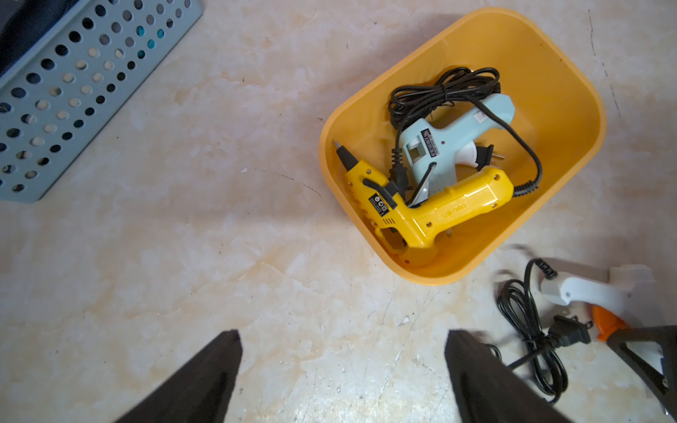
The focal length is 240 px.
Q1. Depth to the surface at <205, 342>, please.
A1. About 8.9 inches

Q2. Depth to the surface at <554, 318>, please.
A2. About 9.5 inches

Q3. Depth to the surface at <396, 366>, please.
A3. About 9.0 inches

